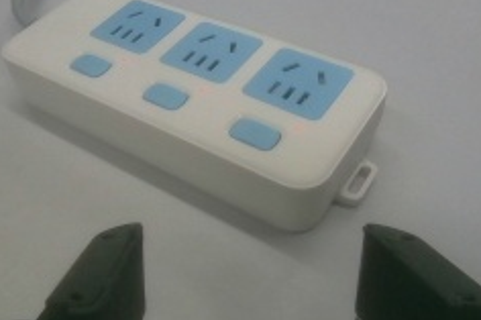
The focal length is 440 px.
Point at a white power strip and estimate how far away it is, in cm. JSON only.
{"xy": [231, 107], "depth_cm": 17.1}
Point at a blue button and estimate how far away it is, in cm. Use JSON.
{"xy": [251, 131], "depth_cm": 16.3}
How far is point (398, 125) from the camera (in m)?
0.20
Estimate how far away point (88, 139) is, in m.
0.21
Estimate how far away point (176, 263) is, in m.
0.17
